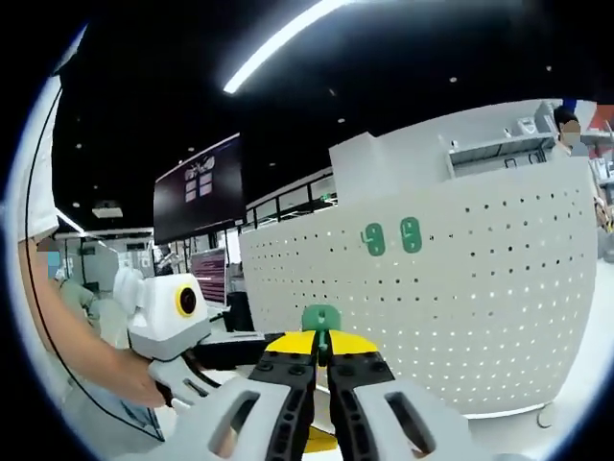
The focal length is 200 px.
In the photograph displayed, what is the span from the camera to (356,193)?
9.424 feet

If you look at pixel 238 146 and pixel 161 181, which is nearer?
pixel 238 146

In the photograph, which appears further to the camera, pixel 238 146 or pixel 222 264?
pixel 222 264

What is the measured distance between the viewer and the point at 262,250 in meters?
0.44

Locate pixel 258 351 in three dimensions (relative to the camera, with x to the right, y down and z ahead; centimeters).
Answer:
(-5.6, 10.9, 16.3)

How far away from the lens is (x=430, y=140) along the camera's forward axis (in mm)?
2238

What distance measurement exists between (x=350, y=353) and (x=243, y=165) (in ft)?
2.34

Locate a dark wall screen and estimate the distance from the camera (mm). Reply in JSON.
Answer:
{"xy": [197, 197], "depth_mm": 684}

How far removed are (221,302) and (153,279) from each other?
661mm

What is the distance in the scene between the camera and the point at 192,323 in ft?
0.44

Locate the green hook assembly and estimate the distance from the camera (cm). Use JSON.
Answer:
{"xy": [322, 318], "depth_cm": 12.4}

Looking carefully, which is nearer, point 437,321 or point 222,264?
point 437,321

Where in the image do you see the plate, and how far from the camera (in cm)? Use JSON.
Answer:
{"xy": [479, 307], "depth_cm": 18.0}

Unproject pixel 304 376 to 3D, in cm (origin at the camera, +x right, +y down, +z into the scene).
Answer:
(-0.5, 5.1, 6.1)

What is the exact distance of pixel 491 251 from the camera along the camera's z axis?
0.564ft

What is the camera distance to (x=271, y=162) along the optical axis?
3.50 metres

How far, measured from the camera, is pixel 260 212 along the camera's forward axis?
17.386 ft

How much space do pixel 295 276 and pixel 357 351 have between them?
0.30 metres

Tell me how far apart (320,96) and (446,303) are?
2619 millimetres

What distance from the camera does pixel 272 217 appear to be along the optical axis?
16.478 feet
